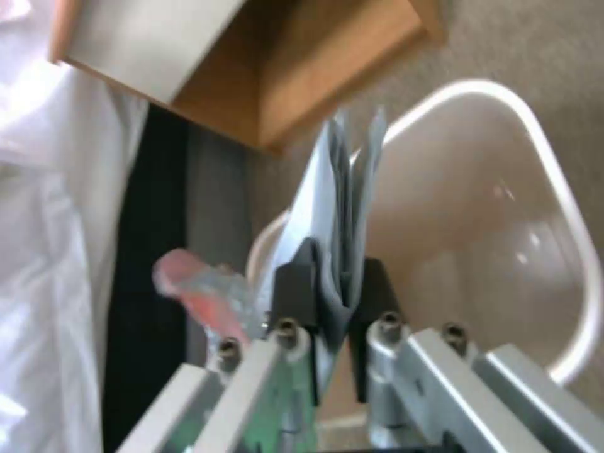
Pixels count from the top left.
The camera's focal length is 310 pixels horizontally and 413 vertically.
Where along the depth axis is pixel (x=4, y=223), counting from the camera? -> That's 35.6 centimetres.
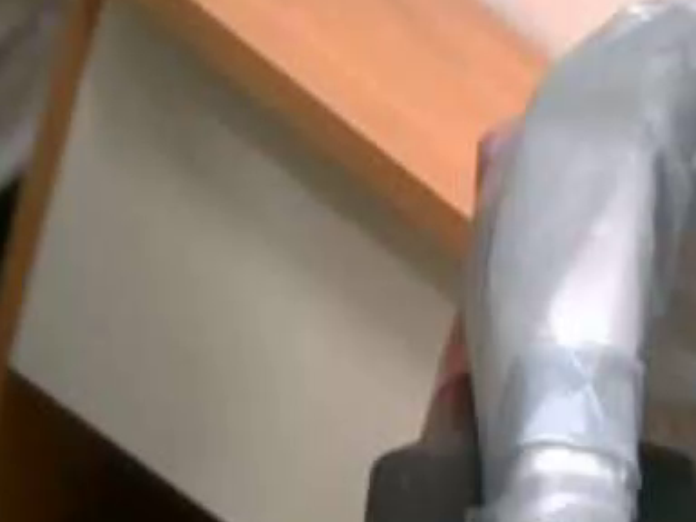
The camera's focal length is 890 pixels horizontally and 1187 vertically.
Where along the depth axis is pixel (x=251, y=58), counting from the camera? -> That's 33.1 centimetres.
